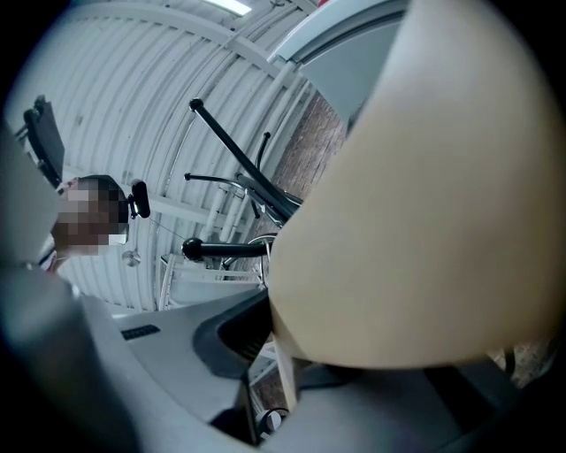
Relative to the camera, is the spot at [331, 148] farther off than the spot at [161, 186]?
no

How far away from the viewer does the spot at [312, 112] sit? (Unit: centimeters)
110.2 centimetres

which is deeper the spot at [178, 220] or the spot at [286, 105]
the spot at [178, 220]

